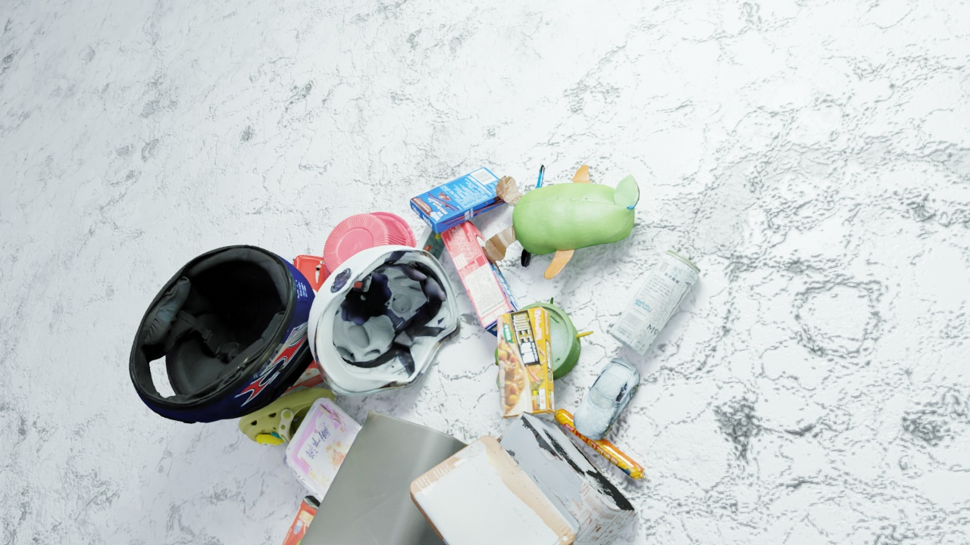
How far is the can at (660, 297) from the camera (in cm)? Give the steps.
Edges: (686, 258), (623, 344)
True span across the view ~ 15.0 cm
Span in pixels = sqrt((686 - 623)**2 + (344 - 258)**2) = 107 px
Focal length ~ 700 px
Depth = focal length * true span / span in pixels = 700 * 15.0 / 107 = 98.1 cm
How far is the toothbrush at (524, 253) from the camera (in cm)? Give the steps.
Edges: (544, 167), (523, 267)
True span across the view ~ 17.0 cm
Span in pixels = sqrt((544 - 523)**2 + (267 - 167)**2) = 102 px
Depth = focal length * true span / span in pixels = 700 * 17.0 / 102 = 116.7 cm
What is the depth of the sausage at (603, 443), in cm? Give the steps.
Edges: (555, 411), (643, 477)
True span across the view ~ 15.4 cm
Span in pixels = sqrt((643 - 555)**2 + (477 - 411)**2) = 110 px
Depth = focal length * true span / span in pixels = 700 * 15.4 / 110 = 98.0 cm
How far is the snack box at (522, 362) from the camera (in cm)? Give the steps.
Edges: (523, 309), (530, 413)
True span across the view ~ 15.0 cm
Span in pixels = sqrt((530 - 523)**2 + (413 - 309)**2) = 104 px
Depth = focal length * true span / span in pixels = 700 * 15.0 / 104 = 101.0 cm
